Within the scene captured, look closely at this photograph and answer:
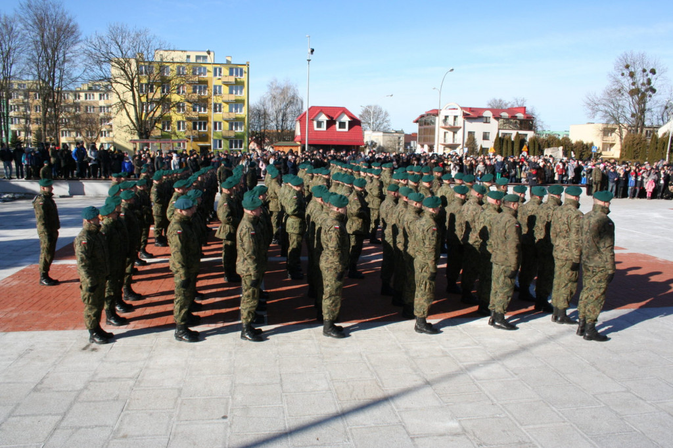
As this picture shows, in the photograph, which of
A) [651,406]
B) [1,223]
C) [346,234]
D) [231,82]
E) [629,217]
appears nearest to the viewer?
[651,406]

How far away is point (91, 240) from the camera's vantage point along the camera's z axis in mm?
5906

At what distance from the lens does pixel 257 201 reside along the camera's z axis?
6.40 m

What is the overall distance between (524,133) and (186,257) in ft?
232

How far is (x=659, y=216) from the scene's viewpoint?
1844cm

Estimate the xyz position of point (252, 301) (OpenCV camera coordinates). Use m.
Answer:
(-1.08, 1.00, 6.05)

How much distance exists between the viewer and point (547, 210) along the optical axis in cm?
787

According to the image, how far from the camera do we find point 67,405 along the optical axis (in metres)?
4.51

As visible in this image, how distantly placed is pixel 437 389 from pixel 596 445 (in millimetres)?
1502

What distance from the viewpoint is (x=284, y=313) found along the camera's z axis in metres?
7.25

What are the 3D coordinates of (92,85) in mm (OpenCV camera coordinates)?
(-22189, -12607, 42688)

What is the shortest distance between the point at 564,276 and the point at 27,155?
2279 cm

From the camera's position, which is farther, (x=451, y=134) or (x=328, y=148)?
(x=451, y=134)

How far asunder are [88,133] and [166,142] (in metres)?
54.8

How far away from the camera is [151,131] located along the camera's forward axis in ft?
157

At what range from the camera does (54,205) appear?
28.3 ft

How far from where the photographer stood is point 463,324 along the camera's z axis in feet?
22.8

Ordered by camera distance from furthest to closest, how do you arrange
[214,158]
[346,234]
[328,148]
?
1. [328,148]
2. [214,158]
3. [346,234]

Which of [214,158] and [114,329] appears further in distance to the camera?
[214,158]

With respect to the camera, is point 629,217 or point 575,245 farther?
point 629,217

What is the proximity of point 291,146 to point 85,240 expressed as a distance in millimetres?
47636

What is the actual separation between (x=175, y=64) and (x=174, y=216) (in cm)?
5356

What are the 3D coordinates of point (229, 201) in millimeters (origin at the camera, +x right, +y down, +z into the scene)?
(-1921, -394, 8375)
